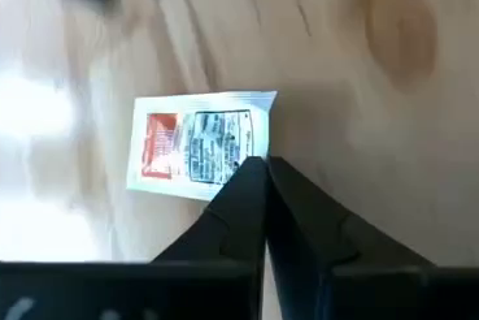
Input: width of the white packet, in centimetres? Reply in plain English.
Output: It measures about 3.2 cm.
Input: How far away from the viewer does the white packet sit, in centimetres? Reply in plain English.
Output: It's 12.9 cm away.
